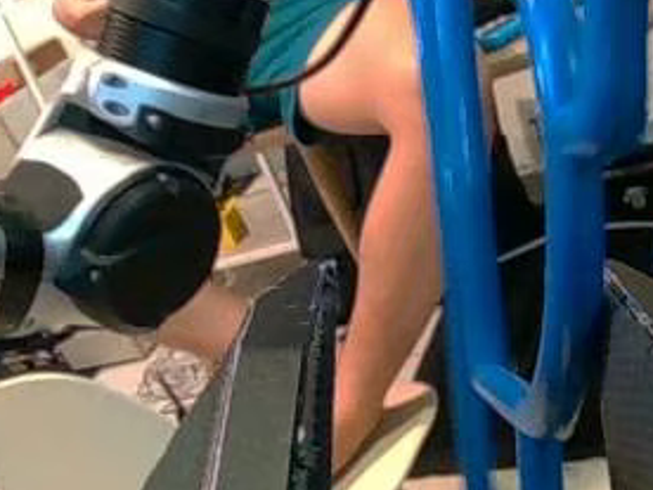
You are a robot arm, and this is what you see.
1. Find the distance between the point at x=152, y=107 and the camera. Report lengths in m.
It's 0.350 meters away.
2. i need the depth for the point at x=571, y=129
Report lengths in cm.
I'd say 8.5 centimeters.
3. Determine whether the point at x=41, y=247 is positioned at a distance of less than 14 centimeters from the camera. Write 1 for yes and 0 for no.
0
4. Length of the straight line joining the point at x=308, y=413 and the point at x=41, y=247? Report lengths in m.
Roughly 0.267 meters in a straight line.
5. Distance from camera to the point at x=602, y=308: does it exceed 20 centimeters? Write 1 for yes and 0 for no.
0
